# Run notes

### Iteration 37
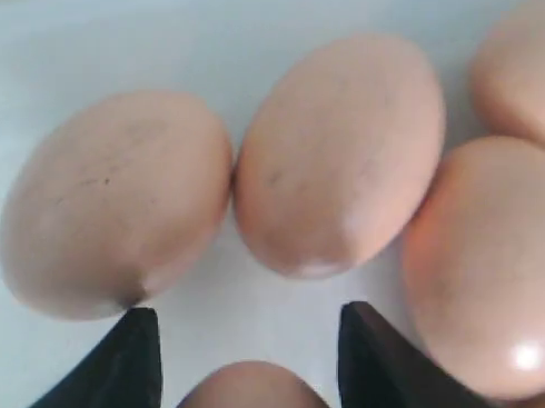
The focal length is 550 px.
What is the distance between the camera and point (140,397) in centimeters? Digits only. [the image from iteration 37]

9.8


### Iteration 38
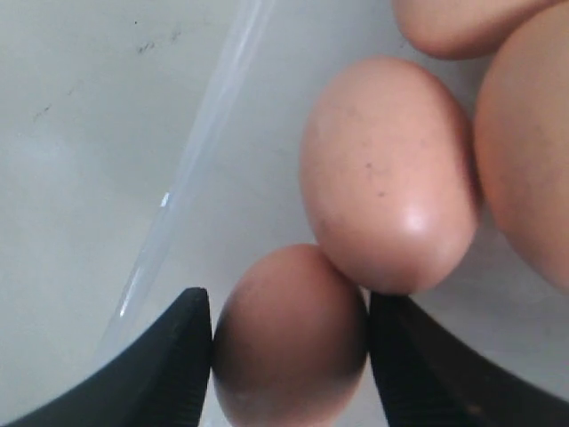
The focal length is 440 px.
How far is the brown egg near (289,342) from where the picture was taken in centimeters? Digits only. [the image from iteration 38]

9.8

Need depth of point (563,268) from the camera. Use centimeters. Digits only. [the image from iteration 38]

7.6


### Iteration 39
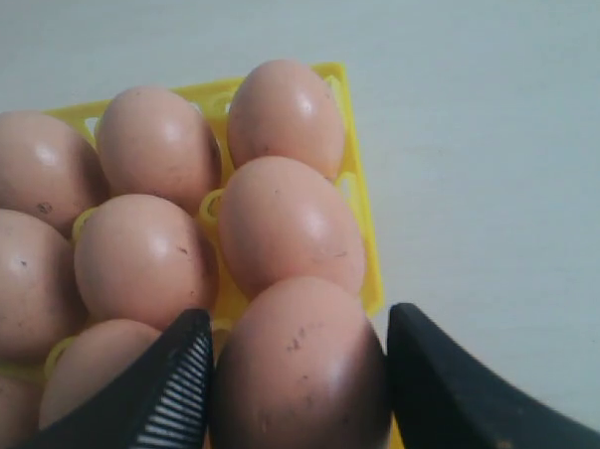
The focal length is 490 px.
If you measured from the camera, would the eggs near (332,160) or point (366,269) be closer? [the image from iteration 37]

eggs near (332,160)


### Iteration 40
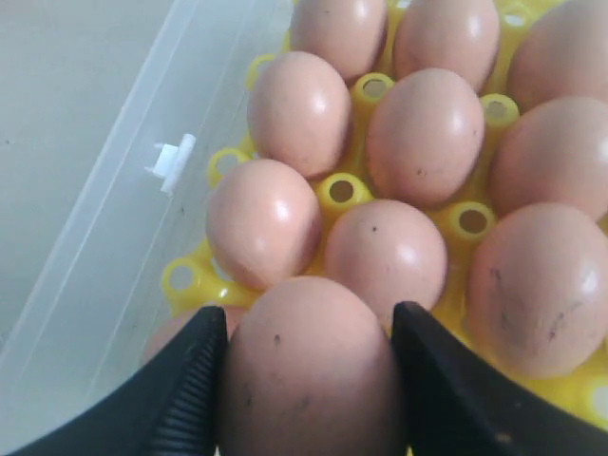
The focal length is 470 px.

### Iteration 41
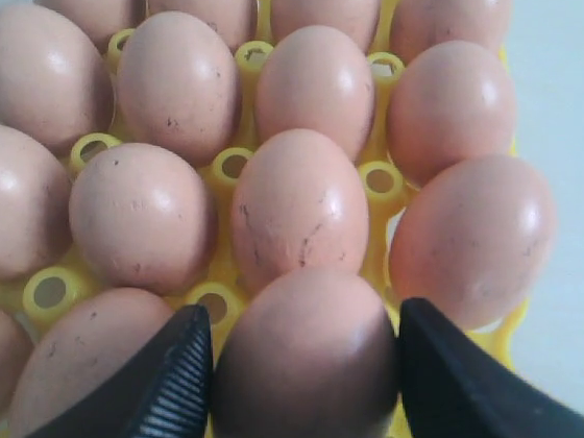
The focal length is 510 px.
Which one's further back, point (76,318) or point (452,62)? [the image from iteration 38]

point (76,318)

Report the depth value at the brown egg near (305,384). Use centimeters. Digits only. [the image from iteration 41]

9.8

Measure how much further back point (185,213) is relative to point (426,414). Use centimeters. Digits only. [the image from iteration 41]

4.7

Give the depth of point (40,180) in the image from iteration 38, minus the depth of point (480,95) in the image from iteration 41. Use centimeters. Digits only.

14.3

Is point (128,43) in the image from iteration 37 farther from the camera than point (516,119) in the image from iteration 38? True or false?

True

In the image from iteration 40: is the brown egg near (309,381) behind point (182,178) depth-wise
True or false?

False

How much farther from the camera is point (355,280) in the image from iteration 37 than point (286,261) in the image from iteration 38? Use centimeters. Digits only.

5.0

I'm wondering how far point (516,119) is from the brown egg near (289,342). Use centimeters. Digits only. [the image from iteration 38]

6.4

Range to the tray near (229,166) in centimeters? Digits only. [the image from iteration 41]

17.1

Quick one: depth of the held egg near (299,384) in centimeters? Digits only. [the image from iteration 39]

9.4

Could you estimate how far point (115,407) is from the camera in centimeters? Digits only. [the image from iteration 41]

7.8

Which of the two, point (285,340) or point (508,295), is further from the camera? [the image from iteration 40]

point (508,295)

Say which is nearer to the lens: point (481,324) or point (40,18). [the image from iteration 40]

point (481,324)

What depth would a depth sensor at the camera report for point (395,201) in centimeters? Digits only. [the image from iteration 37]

11.7

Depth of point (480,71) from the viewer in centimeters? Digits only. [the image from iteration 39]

23.7

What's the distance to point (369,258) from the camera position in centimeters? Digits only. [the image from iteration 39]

16.3

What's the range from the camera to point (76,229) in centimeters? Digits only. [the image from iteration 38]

26.3

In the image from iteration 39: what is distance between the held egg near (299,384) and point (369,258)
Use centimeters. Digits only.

7.5

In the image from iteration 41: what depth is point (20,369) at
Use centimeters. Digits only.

15.1

